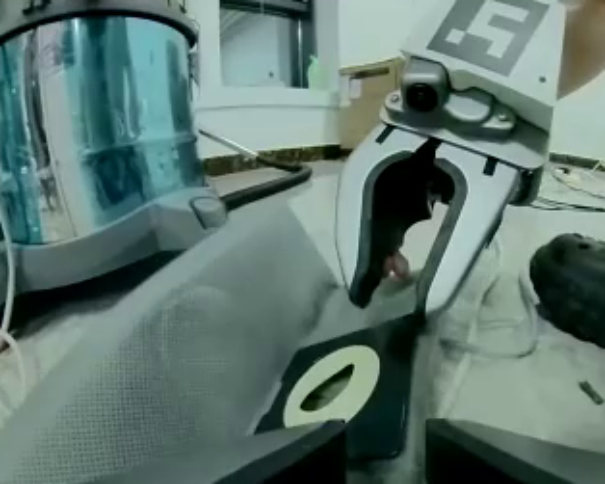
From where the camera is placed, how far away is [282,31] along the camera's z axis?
6.050 ft

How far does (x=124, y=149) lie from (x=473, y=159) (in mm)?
346

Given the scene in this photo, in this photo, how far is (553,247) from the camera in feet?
0.638

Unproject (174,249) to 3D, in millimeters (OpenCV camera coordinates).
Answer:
(-144, 6, 332)

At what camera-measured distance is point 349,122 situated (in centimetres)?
166.7

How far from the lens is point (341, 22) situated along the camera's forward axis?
1623 millimetres

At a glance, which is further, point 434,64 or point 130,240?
point 130,240

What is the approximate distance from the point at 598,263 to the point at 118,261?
45.7 cm

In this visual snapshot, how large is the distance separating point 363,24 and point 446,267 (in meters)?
2.161

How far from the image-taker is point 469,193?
0.423ft

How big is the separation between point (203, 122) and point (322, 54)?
94.9 centimetres

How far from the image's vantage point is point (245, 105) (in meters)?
1.479

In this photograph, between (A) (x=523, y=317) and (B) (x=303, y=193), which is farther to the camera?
(B) (x=303, y=193)

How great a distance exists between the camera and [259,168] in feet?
5.120

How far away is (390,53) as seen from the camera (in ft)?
6.173

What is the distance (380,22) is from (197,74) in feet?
4.272

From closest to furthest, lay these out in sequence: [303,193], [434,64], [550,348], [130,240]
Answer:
[434,64]
[550,348]
[130,240]
[303,193]

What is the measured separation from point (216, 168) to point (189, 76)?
43.92 inches

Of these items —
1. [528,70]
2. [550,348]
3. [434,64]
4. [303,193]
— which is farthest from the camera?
[303,193]

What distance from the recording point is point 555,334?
6.81 inches

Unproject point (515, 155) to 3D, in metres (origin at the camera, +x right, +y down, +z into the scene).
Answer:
(0.107, -0.049, 0.124)

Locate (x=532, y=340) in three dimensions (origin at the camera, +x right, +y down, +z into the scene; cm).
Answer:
(17.7, 7.5, 17.3)

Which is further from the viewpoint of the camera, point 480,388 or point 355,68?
point 355,68
